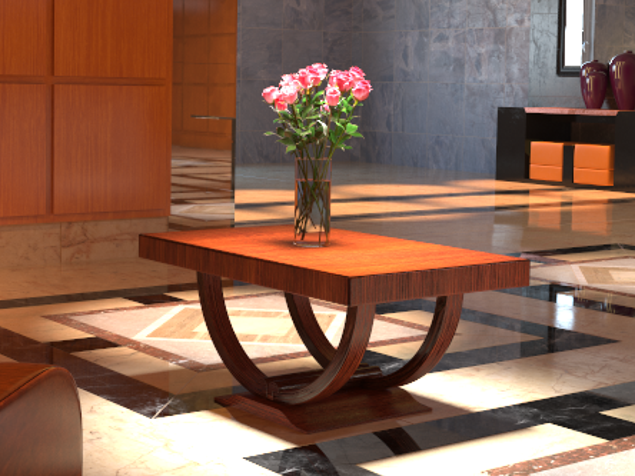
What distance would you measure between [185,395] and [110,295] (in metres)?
2.10

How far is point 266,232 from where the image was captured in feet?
14.9

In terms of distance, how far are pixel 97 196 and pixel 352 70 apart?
3672 millimetres

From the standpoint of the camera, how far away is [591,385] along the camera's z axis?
4608 mm

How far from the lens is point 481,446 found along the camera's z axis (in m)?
3.79

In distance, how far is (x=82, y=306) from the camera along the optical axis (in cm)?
600

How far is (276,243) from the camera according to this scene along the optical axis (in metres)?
4.20

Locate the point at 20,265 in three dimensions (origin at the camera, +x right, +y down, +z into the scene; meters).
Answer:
(-1.71, 0.15, 7.30)

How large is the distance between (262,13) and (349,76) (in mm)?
13265

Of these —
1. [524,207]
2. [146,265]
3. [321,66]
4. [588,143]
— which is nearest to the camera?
[321,66]

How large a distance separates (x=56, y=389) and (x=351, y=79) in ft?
7.39

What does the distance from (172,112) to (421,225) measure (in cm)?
276

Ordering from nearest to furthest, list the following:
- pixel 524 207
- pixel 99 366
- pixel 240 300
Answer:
pixel 99 366, pixel 240 300, pixel 524 207

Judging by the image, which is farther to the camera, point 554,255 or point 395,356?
point 554,255

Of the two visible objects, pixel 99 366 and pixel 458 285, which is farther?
pixel 99 366

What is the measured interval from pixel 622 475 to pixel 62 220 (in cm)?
456

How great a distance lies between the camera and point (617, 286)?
6939 mm

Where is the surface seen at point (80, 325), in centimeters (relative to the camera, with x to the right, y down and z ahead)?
(-103, 38, 554)

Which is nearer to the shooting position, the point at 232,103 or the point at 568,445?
the point at 568,445

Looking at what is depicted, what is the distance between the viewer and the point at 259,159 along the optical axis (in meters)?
17.3

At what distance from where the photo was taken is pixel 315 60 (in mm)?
17731

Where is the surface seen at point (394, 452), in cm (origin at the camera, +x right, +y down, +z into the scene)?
(22, 62, 371)

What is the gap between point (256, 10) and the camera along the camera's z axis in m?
17.0
